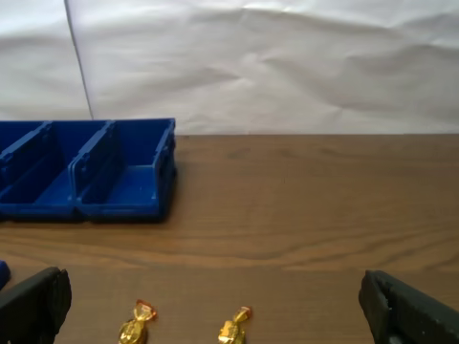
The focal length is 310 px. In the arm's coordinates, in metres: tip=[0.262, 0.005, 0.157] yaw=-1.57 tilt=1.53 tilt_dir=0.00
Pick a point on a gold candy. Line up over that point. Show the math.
Gold candy: at (144, 313)
Spot straight below the gripper: below the picture
Offset right in the picture ≈ -0.072 m
Offset up in the picture ≈ 0.099 m
Picture right, in the arm's axes = (cos(yaw), sin(yaw)) = (cos(-1.57), sin(-1.57)) = (0.001, -1.000)
Picture up, in the arm's axes = (-sin(yaw), cos(yaw)) = (1.000, 0.001)
Move = offset right × picture right + offset up × picture up = -0.072 × (0.001, -1.000) + 0.099 × (1.000, 0.001) = (0.099, 0.072) m
New position = tip + move = (0.262, 0.005) + (0.099, 0.072) = (0.361, 0.077) m
Length of the move = √(0.099² + 0.072²) = 0.122 m
Lined up already (within 0.02 m)? 0.122 ≥ 0.02, so no
